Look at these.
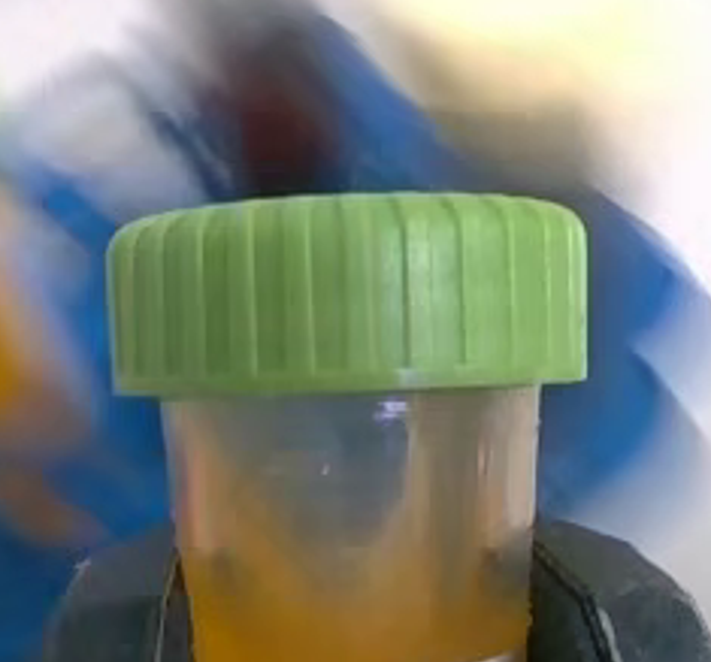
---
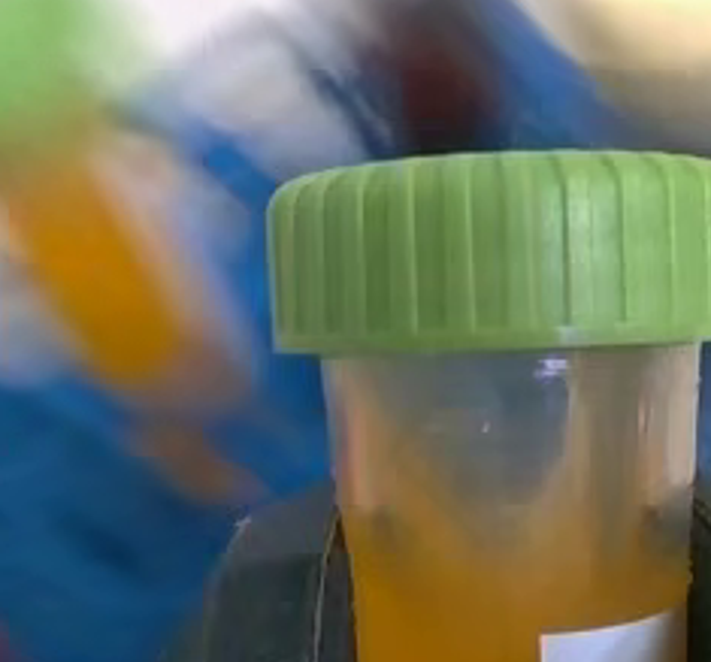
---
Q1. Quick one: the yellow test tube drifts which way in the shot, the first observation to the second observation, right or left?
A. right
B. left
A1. A

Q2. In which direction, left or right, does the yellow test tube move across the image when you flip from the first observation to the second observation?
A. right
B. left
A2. A

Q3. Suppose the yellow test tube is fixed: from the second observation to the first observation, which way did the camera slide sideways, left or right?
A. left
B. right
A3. B

